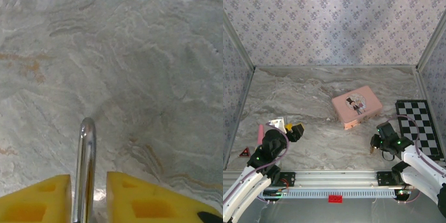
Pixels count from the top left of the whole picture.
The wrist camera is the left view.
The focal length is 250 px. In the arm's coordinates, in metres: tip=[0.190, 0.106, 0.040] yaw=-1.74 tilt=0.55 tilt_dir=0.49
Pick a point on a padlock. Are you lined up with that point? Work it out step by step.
Padlock: at (86, 151)
Where the gripper would land: (109, 164)
Error right in the image ≈ -0.008 m
Error up in the image ≈ 0.007 m
Image right, in the arm's axes = (cos(yaw), sin(yaw)) = (cos(-1.74), sin(-1.74)) = (-0.168, -0.986)
Image up, in the arm's axes = (-sin(yaw), cos(yaw)) = (0.986, -0.168)
Move = error right * image right + error up * image up = -0.008 * (-0.168, -0.986) + 0.007 * (0.986, -0.168) = (0.008, 0.007) m
New position = tip + move = (0.190, 0.106) + (0.008, 0.007) = (0.198, 0.113) m
Distance to move = sqrt(0.008^2 + 0.007^2) = 0.011 m
Lined up (within 0.02 m)? 0.011 < 0.02, so yes
